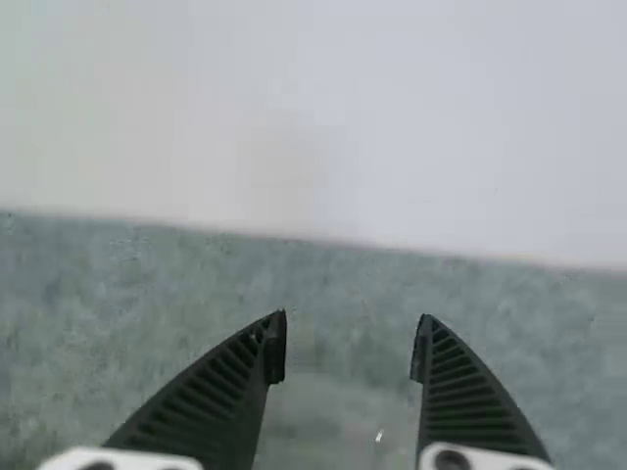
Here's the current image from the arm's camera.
Q: What's the camera's distance to point (330,75)? In cm, please. Return JSON.
A: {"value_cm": 26.3}
Q: Please tell me the depth of point (313,53) as seen from the camera. In cm, please. Return JSON.
A: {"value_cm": 25.5}
Q: From this vantage point, how far off is point (231,104)? In cm, please. Return JSON.
A: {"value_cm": 26.8}
Q: Next, the distance between point (458,15) and point (457,408). In cm, please. Return JSON.
A: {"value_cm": 23.2}
Q: Of point (503,43) and point (457,408), which is a longer way from the camera? Return JSON.
A: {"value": "point (503,43)"}
Q: distance point (231,104) and point (503,43)
In cm, please. Return JSON.
A: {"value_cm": 16.5}
Q: How far apart, point to point, are point (313,53) and point (208,204)? In cm, please. Return JSON.
A: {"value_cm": 11.2}
Q: Find the depth of point (208,204). In cm, please. Return JSON.
A: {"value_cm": 28.3}
